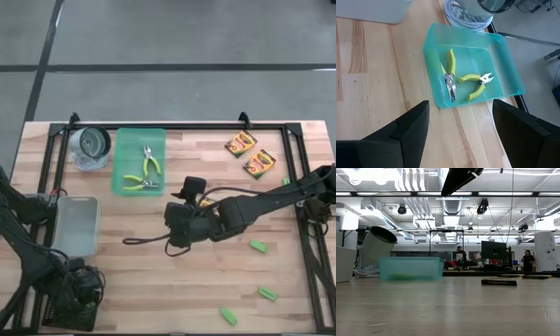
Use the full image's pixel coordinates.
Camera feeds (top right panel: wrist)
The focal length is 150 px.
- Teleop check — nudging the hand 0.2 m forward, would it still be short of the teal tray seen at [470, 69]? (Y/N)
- Y
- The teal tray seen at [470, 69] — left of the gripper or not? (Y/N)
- N
